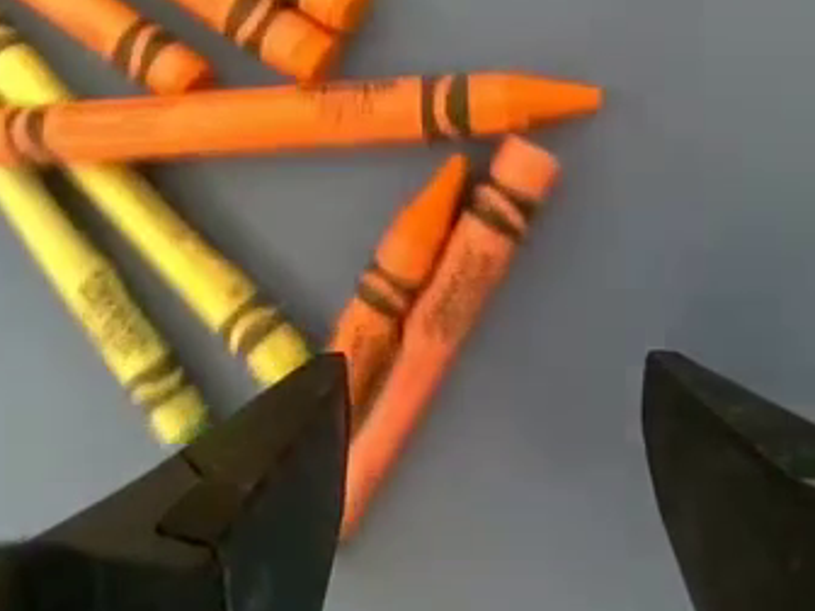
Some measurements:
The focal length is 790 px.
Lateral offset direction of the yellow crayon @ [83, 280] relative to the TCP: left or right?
From what I can see, left.
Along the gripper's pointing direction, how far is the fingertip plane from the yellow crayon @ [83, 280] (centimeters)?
Around 2 centimeters to go.
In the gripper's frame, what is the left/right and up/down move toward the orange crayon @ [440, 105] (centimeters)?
It's 1 centimeter to the left and 4 centimeters up.
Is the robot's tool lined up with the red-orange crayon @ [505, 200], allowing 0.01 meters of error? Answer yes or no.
no
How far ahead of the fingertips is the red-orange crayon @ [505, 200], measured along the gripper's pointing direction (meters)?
0.01 meters in the pointing direction.
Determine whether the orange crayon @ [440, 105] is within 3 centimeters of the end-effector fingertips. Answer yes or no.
no
